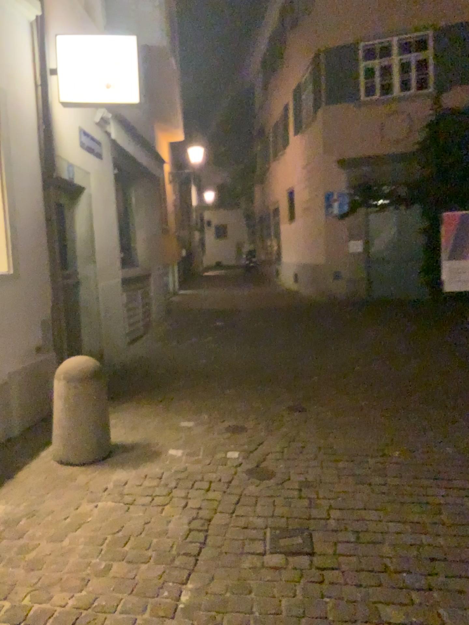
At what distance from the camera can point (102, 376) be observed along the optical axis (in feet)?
11.9

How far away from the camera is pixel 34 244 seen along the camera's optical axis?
13.9 feet

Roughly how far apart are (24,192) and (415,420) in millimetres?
3627

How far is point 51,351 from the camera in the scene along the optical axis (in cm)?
463

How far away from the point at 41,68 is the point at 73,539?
3.74 metres

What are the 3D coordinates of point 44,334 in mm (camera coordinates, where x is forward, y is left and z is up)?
(4422, 1596, -243)

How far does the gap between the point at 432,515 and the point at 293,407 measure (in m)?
1.93

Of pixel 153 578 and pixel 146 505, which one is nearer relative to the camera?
pixel 153 578

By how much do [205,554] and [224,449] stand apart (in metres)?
1.30

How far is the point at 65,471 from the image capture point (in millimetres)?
3361

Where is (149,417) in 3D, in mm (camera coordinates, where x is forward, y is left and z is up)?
(4438, 714, -946)

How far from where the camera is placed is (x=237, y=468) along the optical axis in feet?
11.3

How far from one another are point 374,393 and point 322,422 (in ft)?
3.02

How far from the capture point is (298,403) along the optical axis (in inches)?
189

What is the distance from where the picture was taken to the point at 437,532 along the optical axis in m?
2.69

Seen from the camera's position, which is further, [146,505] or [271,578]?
[146,505]

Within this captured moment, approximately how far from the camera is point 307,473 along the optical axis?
337 centimetres

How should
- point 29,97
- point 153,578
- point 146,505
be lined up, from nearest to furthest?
point 153,578, point 146,505, point 29,97

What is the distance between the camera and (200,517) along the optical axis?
282 cm

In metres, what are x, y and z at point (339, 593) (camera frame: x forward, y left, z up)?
(2.22, -0.45, -1.21)

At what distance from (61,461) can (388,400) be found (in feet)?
9.42

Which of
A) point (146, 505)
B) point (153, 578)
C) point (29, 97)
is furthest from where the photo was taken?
point (29, 97)
